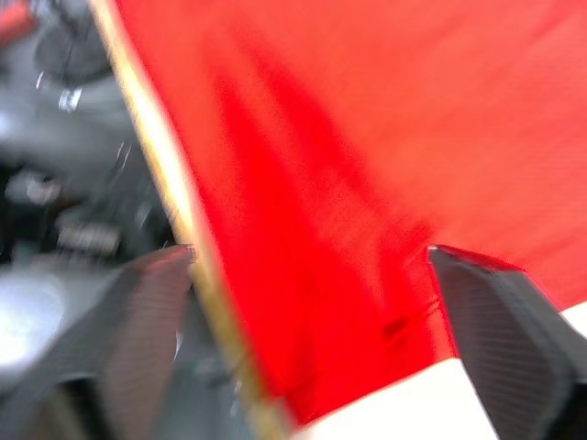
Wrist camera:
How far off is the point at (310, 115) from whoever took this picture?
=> 0.189 meters
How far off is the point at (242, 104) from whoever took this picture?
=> 0.203 meters
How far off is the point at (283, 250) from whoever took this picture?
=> 0.158 meters
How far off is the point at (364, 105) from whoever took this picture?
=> 0.185 meters
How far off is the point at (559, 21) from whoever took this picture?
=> 0.188 meters
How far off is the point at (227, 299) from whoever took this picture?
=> 0.152 meters
